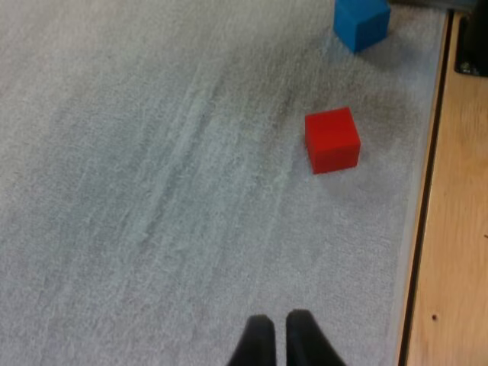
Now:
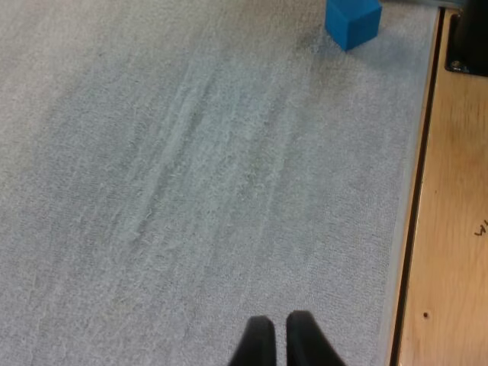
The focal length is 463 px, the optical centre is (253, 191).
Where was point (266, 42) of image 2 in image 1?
[274, 44]
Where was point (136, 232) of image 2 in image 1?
[145, 233]
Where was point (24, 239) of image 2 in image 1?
[34, 239]
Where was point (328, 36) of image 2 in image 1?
[336, 38]
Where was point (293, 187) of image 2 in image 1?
[302, 189]
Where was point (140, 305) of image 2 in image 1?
[148, 306]
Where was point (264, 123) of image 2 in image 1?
[272, 125]
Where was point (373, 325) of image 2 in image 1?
[381, 327]
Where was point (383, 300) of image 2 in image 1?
[392, 302]
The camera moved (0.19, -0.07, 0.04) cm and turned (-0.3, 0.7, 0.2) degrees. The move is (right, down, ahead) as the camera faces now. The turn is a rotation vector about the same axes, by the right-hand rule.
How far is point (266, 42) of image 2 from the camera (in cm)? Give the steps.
Same point in image 1: (274, 44)
Lens distortion: small
Corrected for the turn = (274, 44) rotated by (0.3, -0.7, -0.2) degrees = (268, 41)
Parallax in x = 268 - 266 = 2 px, too small to triangulate
Depth by eye ≈ 48.8 cm
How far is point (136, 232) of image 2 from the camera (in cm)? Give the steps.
Same point in image 1: (145, 233)
Lens distortion: small
Corrected for the turn = (145, 233) rotated by (0.3, -0.7, -0.2) degrees = (139, 231)
Parallax in x = 139 - 136 = 3 px, too small to triangulate
Depth by eye ≈ 40.7 cm
